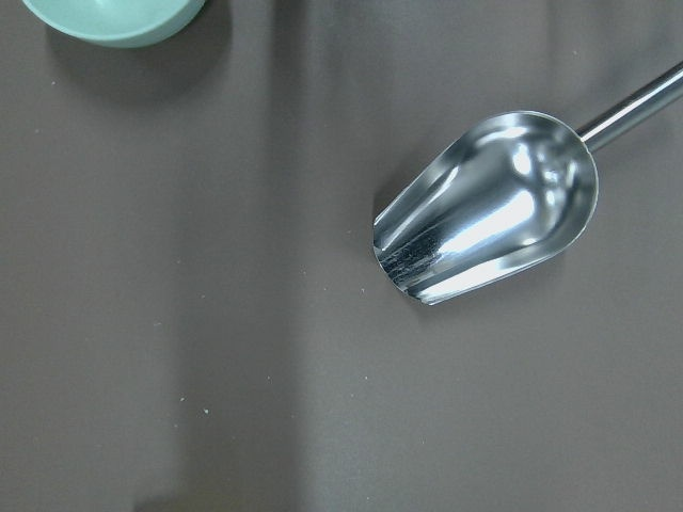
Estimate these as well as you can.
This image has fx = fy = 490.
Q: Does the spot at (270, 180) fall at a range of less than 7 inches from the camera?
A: no
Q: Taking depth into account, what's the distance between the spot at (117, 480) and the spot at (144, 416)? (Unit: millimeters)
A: approximately 51 millimeters
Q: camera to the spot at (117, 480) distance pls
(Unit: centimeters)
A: approximately 36.0 centimeters
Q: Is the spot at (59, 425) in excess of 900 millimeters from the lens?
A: no
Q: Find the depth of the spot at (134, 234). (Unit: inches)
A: approximately 14.1 inches
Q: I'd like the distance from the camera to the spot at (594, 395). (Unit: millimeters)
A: approximately 352 millimeters
